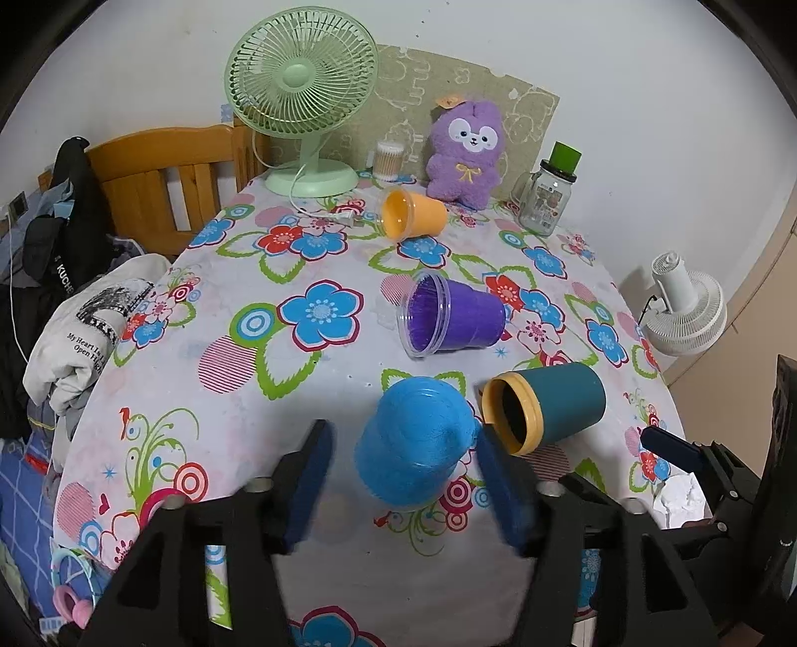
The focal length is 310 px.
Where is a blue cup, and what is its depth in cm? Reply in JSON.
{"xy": [422, 427], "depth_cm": 15.1}
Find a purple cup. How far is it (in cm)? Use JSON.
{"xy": [441, 313], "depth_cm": 23.1}
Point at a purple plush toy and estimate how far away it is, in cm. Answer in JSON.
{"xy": [466, 138], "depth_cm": 44.2}
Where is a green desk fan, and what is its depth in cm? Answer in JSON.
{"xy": [286, 102], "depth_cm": 29.1}
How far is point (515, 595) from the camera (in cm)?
15.9
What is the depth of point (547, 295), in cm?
39.3
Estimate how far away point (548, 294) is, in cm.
39.5
